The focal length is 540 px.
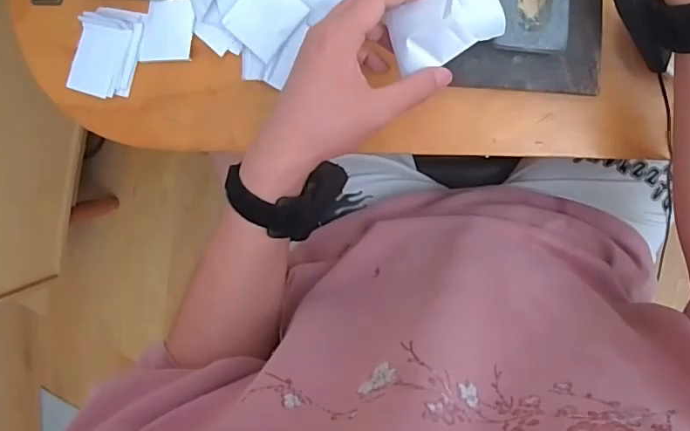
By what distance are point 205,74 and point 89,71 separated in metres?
0.14

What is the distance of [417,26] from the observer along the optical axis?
1.208 ft

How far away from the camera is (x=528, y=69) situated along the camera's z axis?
429 mm

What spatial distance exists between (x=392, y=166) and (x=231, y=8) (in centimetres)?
27.9

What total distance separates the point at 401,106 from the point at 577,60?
6.81 inches

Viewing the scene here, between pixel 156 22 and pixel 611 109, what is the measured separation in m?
0.47

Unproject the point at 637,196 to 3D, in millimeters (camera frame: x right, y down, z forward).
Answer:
(327, -18, 537)

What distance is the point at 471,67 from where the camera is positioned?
1.423 feet

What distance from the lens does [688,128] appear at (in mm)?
321

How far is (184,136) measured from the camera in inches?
21.27

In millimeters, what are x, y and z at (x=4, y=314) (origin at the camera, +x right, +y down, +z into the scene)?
(-1027, 304, 1342)

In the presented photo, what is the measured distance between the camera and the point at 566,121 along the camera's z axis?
1.532ft

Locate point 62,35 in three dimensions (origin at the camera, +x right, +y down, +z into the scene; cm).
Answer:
(-33.2, -19.5, 52.8)

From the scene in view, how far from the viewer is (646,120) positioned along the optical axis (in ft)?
1.52

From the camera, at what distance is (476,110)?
476 mm

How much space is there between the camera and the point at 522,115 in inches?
18.44
